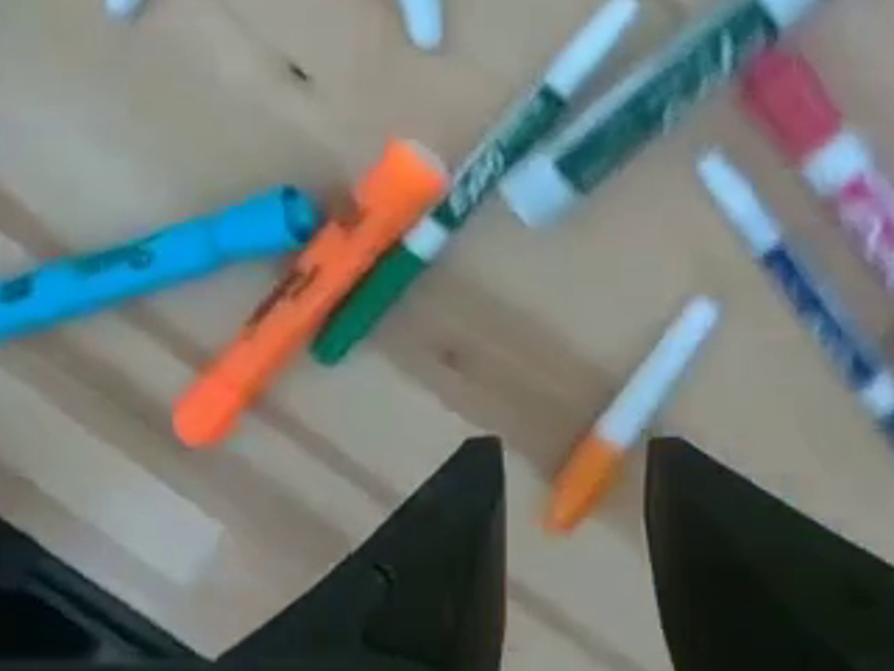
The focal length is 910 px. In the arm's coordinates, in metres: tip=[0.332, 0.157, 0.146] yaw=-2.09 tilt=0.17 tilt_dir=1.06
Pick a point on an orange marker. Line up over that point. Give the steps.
Orange marker: pixel (302, 335)
Going straight down, the gripper lands at: (622, 187)
Error right in the picture ≈ -0.090 m
Error up in the picture ≈ -0.044 m
Picture right, in the arm's axes = (cos(yaw), sin(yaw)) = (cos(-2.09), sin(-2.09)) = (-0.496, -0.868)
Picture up, in the arm's axes = (-sin(yaw), cos(yaw)) = (0.868, -0.496)
Move = error right · picture right + error up · picture up = -0.090 · (-0.496, -0.868) + (-0.044) · (0.868, -0.496) = (0.006, 0.100) m
New position = tip + move = (0.332, 0.157) + (0.006, 0.100) = (0.338, 0.257) m
Length of the move = √(0.006² + 0.100²) = 0.100 m
Lined up before the move (within 0.02 m)? 0.100 ≥ 0.02, so no
